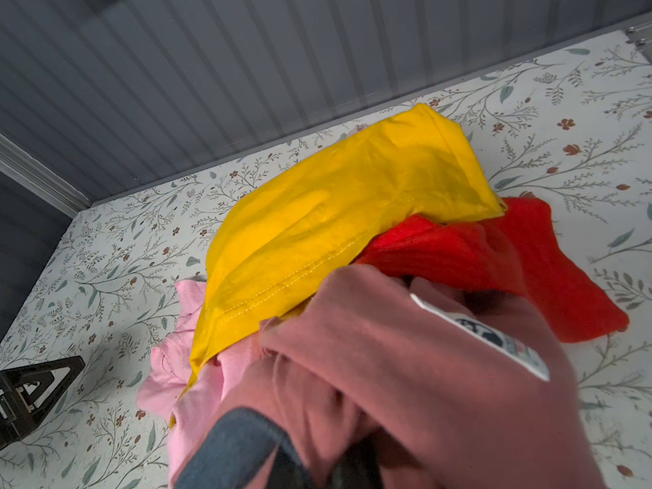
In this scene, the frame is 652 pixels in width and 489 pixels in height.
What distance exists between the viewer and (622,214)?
30.7cm

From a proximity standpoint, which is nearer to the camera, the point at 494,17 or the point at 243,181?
the point at 494,17

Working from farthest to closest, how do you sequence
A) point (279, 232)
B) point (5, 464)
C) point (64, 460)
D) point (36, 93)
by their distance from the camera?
point (36, 93) → point (5, 464) → point (64, 460) → point (279, 232)

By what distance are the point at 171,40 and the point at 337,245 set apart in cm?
48.1

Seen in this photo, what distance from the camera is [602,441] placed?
0.766 feet

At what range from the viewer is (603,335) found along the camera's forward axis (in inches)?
10.45

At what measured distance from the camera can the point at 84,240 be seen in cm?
70.6

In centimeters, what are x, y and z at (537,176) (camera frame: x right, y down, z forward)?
(23.5, -7.1, 36.2)

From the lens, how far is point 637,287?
0.897 feet

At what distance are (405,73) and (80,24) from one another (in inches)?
20.52

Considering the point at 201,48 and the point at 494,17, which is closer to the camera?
the point at 494,17

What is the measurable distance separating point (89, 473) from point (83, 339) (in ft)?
0.707

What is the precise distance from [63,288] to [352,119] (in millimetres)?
650

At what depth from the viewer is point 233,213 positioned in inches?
14.19

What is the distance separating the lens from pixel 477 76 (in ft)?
1.599

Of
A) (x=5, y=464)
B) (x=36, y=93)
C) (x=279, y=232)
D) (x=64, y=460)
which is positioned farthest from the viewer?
(x=36, y=93)

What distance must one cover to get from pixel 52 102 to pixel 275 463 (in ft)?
2.661

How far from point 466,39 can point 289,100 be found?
0.974ft

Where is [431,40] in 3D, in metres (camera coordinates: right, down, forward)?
(0.158, -0.288, 0.489)

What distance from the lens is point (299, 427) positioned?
7.3cm

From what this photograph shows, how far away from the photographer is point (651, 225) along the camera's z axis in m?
0.294

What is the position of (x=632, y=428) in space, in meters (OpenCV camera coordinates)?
(0.218, 0.123, 0.231)

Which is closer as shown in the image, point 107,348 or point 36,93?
point 107,348
